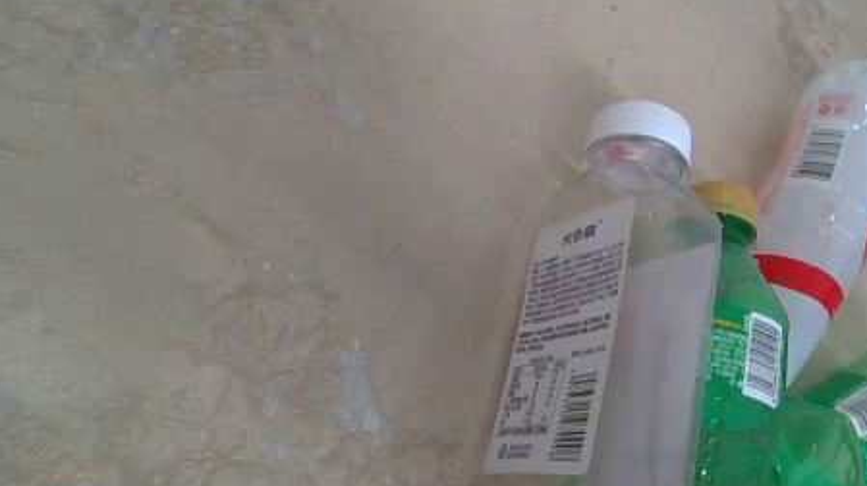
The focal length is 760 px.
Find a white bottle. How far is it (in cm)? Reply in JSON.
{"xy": [587, 469], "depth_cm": 21.0}
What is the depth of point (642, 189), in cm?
25.5
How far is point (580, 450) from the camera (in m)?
0.21
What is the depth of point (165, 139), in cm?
22.5
